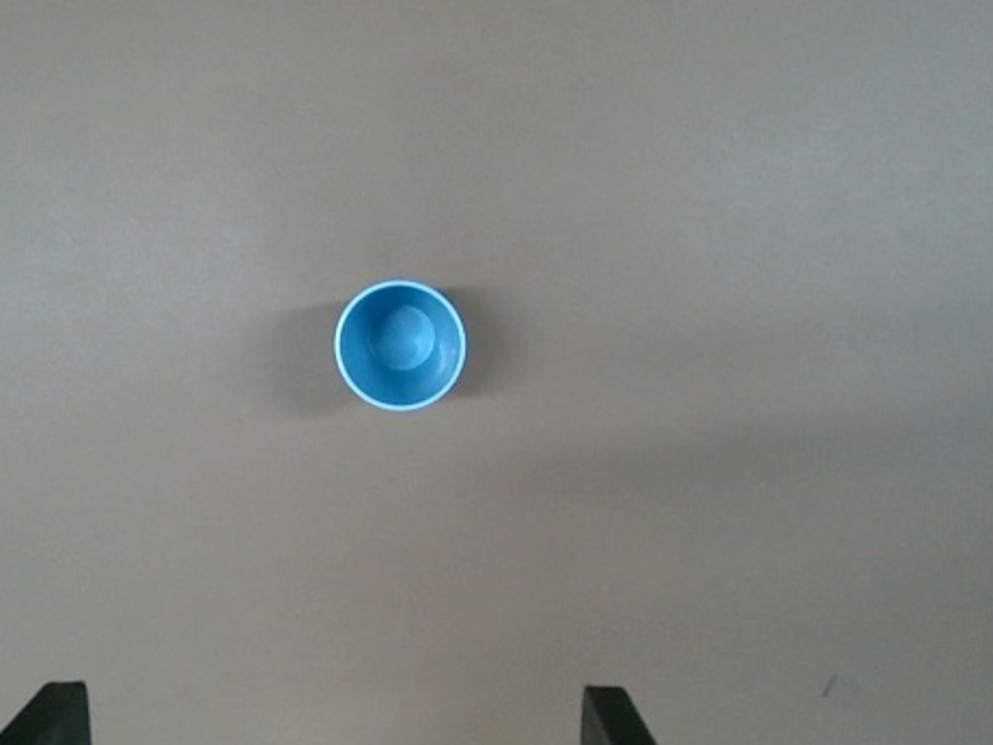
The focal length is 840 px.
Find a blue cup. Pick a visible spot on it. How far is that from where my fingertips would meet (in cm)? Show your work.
Where the fingertips would meet: at (335, 736), depth ≈ 16.4 cm
Blue cup: at (403, 336), depth ≈ 58.7 cm
Ahead = object depth - fingertip depth = 58.7 - 16.4 = 42.3 cm
Right of the fingertips ≈ 2.1 cm
Down from the fingertips ≈ -12.1 cm
Straight-line distance = √(ahead² + right² + down²) = √(42.3² + 2.1² + (-12.1)²) = 44.0 cm
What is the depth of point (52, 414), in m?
0.607
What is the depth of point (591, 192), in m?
0.581
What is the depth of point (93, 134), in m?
0.578
